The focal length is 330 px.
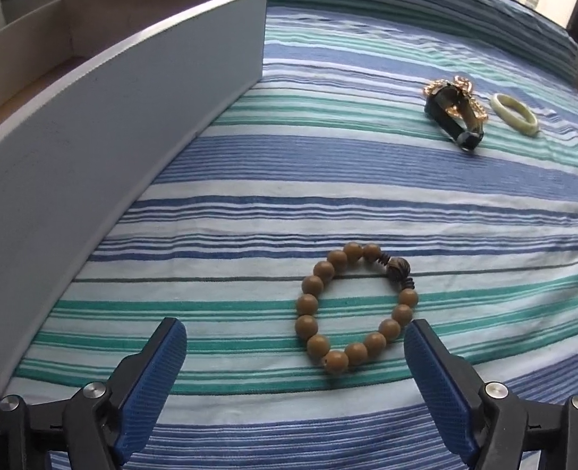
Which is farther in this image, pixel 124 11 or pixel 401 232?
pixel 124 11

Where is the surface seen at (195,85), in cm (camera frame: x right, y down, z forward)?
(-6.8, -10.7, 21.2)

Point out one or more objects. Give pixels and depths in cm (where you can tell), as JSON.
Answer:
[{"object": "striped bedspread", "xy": [349, 182], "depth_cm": 22.9}, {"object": "amber bead chain", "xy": [336, 362]}, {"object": "long white open box", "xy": [84, 150], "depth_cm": 14.1}, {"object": "pale green bangle", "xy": [527, 126]}, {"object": "black watch", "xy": [456, 123], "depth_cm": 26.9}, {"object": "brown wooden bead bracelet", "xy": [309, 304]}]

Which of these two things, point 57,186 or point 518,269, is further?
point 518,269

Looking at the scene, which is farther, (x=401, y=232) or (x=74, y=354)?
(x=401, y=232)

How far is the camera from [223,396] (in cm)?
13.8

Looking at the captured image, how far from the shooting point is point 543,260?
0.668 ft

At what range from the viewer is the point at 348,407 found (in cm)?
14.0

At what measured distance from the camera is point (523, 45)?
0.534 meters

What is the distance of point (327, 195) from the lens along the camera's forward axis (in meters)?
0.219

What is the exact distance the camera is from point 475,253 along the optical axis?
20.2cm

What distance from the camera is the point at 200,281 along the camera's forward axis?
0.568ft

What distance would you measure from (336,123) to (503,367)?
23.1 cm

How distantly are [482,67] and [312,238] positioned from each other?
0.493 meters

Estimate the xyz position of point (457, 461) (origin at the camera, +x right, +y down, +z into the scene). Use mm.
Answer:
(85, 116, 122)

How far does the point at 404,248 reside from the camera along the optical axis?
20.0 centimetres

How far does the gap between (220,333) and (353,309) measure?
0.071 m

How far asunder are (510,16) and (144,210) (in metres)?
0.824
